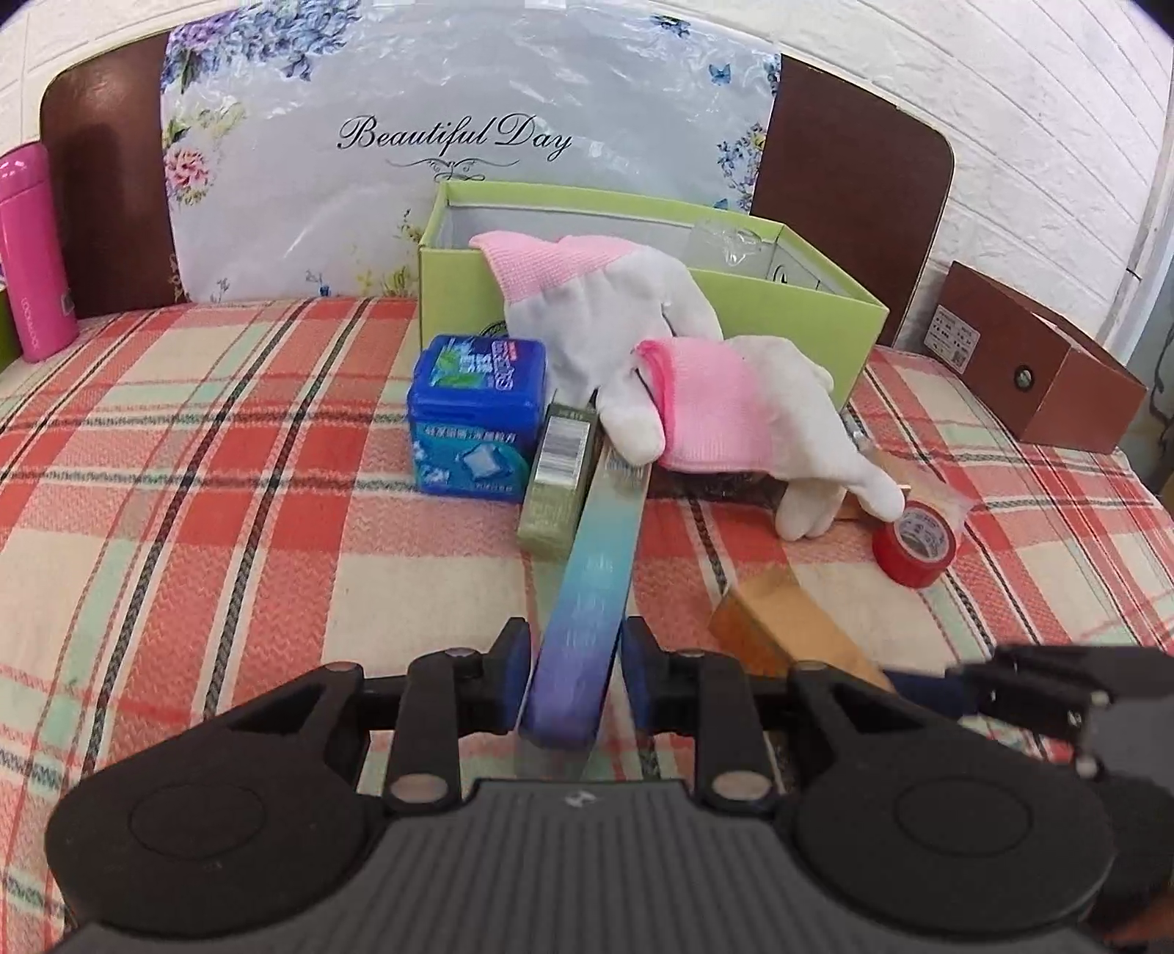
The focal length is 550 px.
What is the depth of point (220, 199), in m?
0.31
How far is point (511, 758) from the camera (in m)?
0.16
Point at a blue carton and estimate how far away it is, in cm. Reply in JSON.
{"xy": [478, 392], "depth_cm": 20.7}
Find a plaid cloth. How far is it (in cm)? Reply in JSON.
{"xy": [213, 521], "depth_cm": 20.7}
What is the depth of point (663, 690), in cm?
9.7
